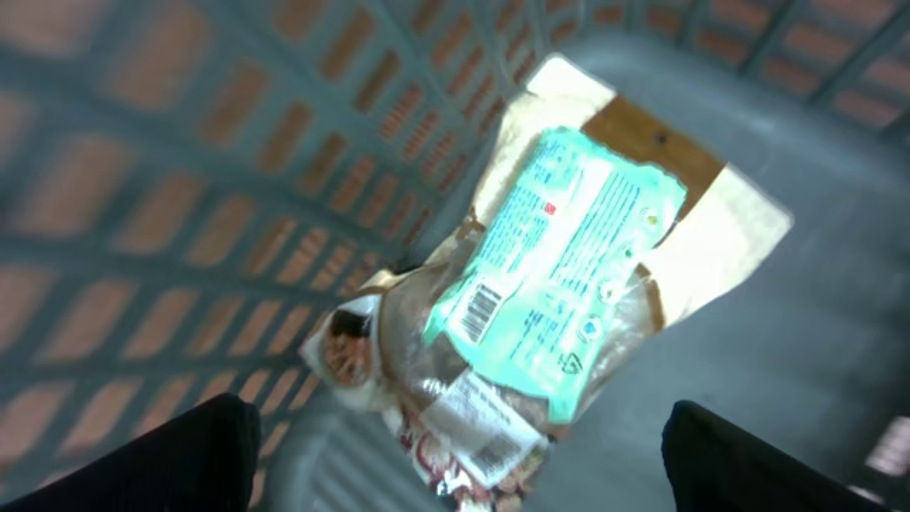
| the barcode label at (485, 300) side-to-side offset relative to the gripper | right: 1.4 cm |
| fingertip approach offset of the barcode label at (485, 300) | 10.5 cm |
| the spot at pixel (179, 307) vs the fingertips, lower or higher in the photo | higher |
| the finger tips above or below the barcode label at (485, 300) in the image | below |
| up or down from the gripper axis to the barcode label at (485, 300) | down |
